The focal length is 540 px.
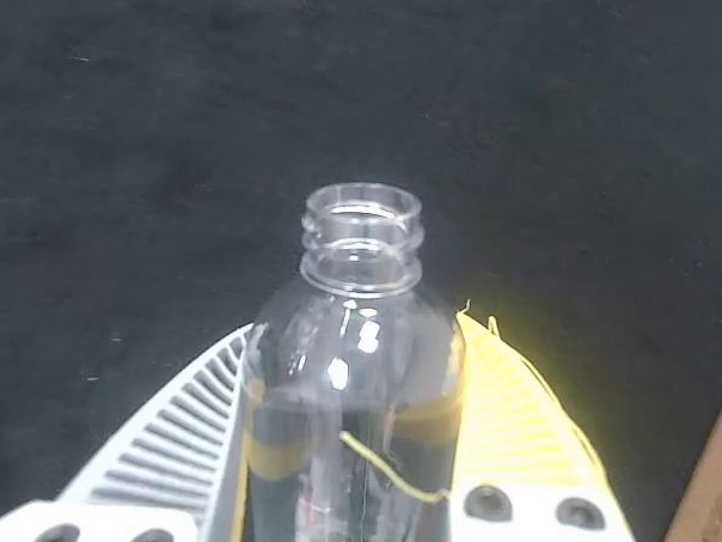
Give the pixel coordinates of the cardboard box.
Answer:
[716, 485]

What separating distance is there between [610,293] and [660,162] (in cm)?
6.9

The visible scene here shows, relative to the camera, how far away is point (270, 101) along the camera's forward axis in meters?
0.20

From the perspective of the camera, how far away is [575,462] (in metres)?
0.09

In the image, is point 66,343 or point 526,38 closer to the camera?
point 66,343

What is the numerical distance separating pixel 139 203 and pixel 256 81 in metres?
0.06

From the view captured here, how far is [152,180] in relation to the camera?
184 millimetres

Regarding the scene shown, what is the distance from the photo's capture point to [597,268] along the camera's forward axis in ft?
0.72

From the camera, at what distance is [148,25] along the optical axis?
0.20m

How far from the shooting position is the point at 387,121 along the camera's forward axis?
0.21 m

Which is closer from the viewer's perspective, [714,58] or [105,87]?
[105,87]

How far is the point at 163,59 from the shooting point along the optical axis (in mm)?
196

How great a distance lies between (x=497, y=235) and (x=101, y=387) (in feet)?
0.49

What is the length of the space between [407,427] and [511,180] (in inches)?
5.79

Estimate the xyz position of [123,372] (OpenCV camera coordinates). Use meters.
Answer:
(-0.073, 0.031, 0.168)

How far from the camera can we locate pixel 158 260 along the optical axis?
7.04 inches

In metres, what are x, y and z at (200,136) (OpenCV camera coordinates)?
(-0.057, -0.048, 0.192)

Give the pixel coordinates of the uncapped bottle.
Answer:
(356, 377)
